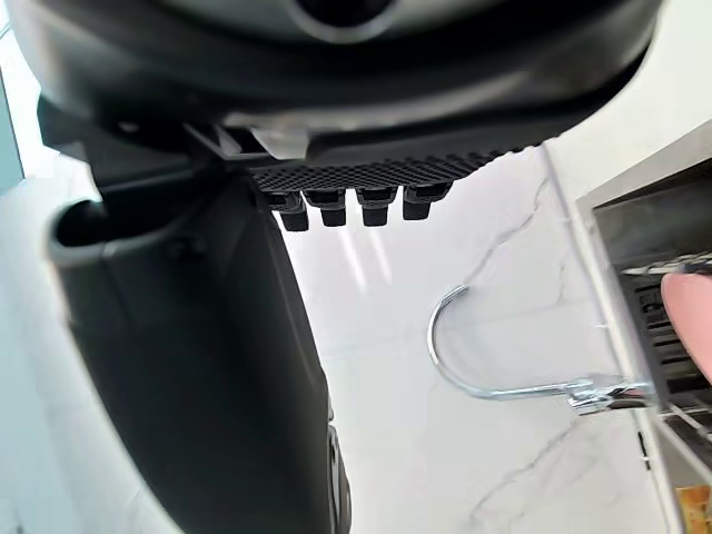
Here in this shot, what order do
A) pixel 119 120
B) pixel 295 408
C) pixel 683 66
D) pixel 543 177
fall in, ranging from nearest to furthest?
pixel 119 120 < pixel 295 408 < pixel 683 66 < pixel 543 177

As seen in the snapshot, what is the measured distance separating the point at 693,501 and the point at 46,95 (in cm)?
80.4

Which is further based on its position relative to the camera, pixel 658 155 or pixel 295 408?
pixel 658 155

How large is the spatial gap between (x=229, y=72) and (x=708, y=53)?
1.166 ft

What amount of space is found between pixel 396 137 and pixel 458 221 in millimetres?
665

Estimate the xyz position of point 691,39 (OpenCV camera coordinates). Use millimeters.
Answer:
(251, -181, 241)

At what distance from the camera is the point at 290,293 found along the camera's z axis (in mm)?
73

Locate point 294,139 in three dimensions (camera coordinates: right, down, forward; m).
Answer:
(-0.012, -0.024, 0.060)

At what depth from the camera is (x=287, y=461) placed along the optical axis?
0.065 m

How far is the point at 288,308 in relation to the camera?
70 mm

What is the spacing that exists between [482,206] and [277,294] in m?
0.677

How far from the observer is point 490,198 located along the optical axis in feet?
2.194

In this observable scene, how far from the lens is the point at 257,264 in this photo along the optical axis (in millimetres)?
61

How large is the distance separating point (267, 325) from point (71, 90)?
1.76 inches

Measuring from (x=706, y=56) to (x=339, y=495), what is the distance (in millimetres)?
370

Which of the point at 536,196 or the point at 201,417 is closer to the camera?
the point at 201,417

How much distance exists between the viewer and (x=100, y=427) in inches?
35.20

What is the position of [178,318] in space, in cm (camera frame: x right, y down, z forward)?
(-2.7, 0.6, 4.9)

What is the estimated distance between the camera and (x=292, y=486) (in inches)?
2.65

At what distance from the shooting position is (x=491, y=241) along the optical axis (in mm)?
673

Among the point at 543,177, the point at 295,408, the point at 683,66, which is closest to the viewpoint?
the point at 295,408

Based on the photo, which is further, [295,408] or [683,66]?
[683,66]

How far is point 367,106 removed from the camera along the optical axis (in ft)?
0.169
